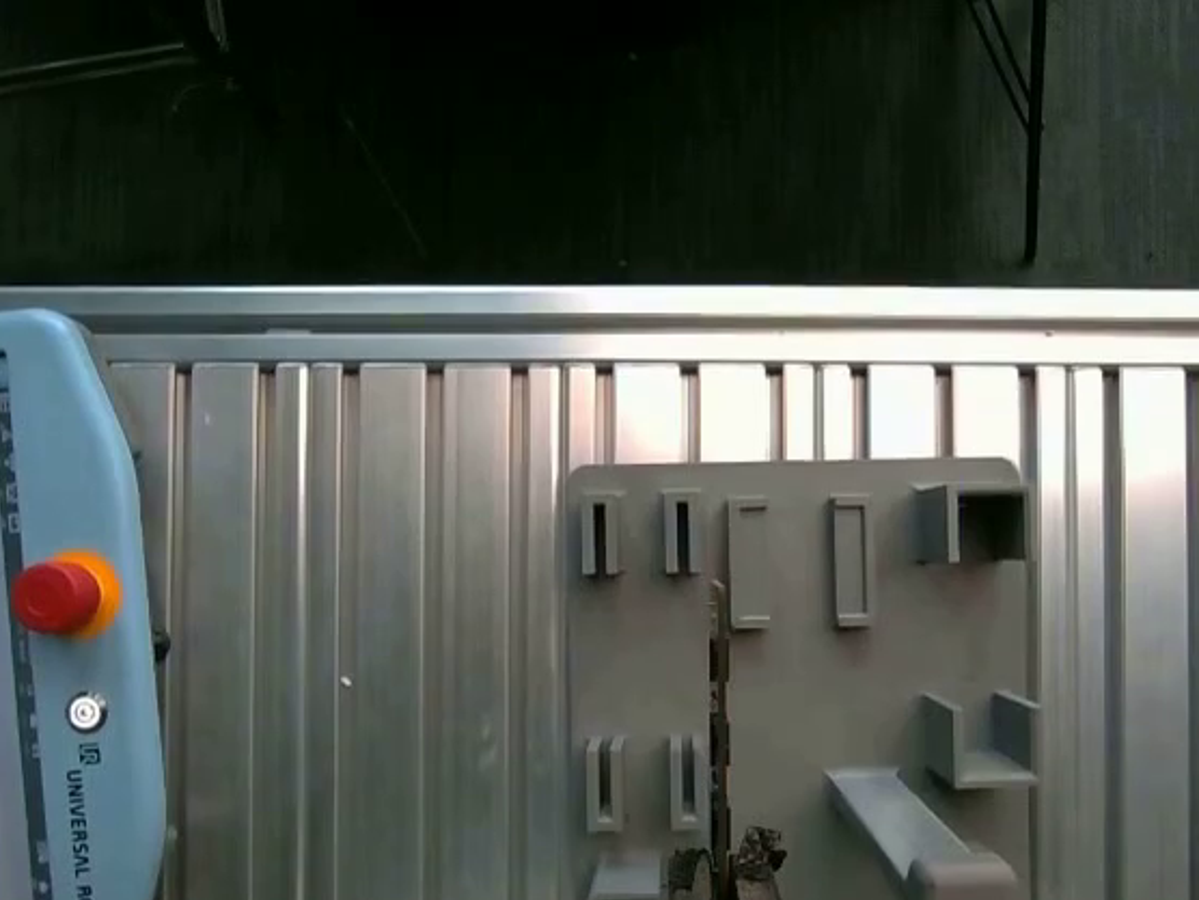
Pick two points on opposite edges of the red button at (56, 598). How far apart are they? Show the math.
Real size ≈ 2.8 cm
Endpoints: (56, 562), (56, 633)
Size in pixels = 633 - 562 = 71 px
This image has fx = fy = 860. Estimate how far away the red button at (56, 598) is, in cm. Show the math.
Depth = focal length · real size / size in pixels = 860 · 2.8 / 71 = 33.9 cm
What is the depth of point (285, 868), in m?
0.393
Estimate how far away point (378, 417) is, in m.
0.398
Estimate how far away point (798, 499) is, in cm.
39.0
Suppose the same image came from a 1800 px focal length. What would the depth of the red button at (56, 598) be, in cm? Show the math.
Depth = focal length · real size / size in pixels = 1800 · 2.8 / 71 = 71.0 cm
